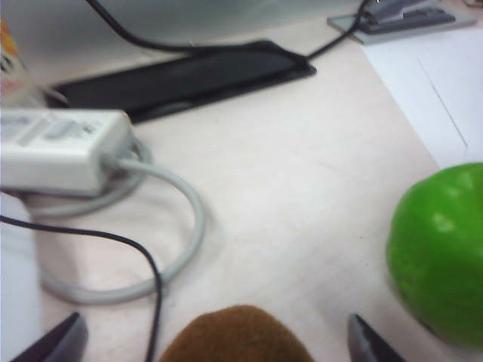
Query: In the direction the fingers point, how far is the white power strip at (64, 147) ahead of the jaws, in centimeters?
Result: Roughly 12.4 cm.
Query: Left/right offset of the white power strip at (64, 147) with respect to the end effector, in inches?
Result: 4.0 in left.
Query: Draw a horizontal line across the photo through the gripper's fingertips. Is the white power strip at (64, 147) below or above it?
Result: Above.
